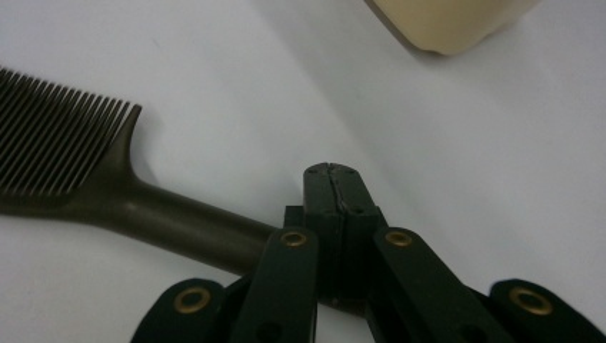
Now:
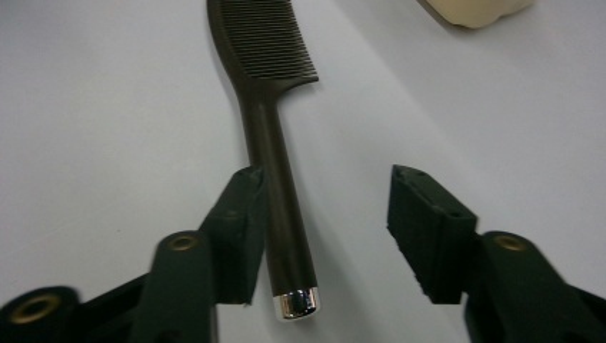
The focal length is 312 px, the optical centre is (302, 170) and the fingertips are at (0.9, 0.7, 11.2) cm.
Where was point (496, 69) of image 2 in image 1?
[475, 108]
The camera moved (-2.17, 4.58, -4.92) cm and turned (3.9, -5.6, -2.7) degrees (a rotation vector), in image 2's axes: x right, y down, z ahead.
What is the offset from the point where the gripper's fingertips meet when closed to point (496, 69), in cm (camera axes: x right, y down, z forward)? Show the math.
Same point in image 1: (475, 108)
Lens distortion: small
With the camera's turn undone = (475, 108) rotated by (-3.9, 5.6, 2.7) degrees = (518, 136)
Parallax in y = 136 - 69 = 67 px
Pixels from centre = 136 - 170 = -34 px
Depth = (focal length × move down - pixels from centre × move ahead) / parallax = (312 × 4.58 - (-34) × (-4.92)) / 67 = (1428.96 - 167.28) / 67 = 1261.68 / 67 = 18.8 cm
Right of the camera ≈ 11.8 cm
Down from the camera ≈ -6.2 cm
Offset = (right, down, depth) - fingertips = (11.8, -6.2, 18.8) - (0.9, 0.7, 11.2) = (10.9, -6.9, 7.6) cm
Between the fingers? no
